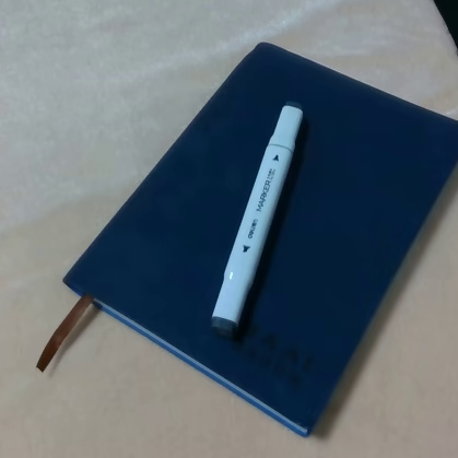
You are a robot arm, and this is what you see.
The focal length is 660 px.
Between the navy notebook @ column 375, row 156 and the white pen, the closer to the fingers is the white pen.
